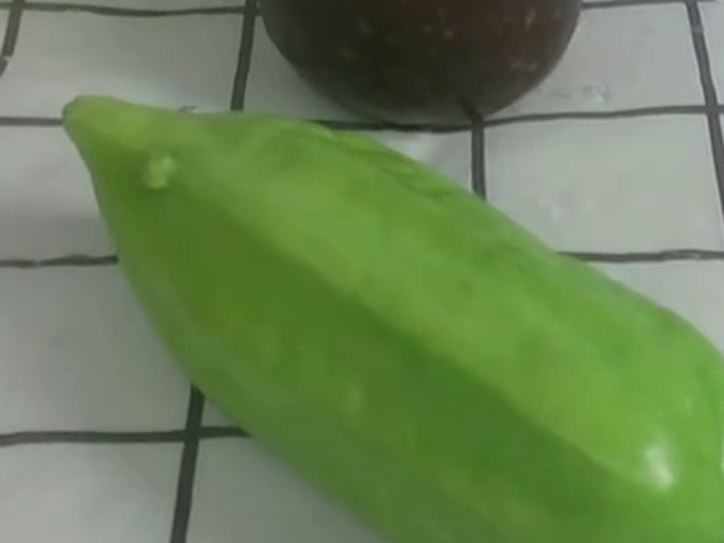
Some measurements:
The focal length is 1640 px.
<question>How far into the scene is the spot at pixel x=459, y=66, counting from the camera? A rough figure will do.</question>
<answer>About 13 inches.</answer>
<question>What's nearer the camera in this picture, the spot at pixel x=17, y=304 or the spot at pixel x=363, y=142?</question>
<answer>Looks like the spot at pixel x=363, y=142.</answer>
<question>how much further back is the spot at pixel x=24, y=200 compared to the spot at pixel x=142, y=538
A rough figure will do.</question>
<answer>Something like 2 inches.</answer>
